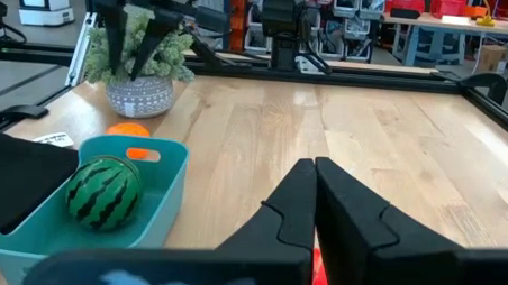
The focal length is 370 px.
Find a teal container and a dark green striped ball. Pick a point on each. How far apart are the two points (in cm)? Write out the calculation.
Teal container: at (48, 233), depth ≈ 28.2 cm
Dark green striped ball: at (103, 189), depth ≈ 28.5 cm
Offset in the image plane ≈ 5.5 cm
Depth offset = 28.5 − 28.2 = 0.3 cm
Total distance = √(offset in the image plane² + depth offset²) = √(5.5² + 0.3²) = 5.5 cm
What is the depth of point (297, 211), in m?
0.07
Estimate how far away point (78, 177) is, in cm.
28.8
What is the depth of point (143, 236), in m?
0.23
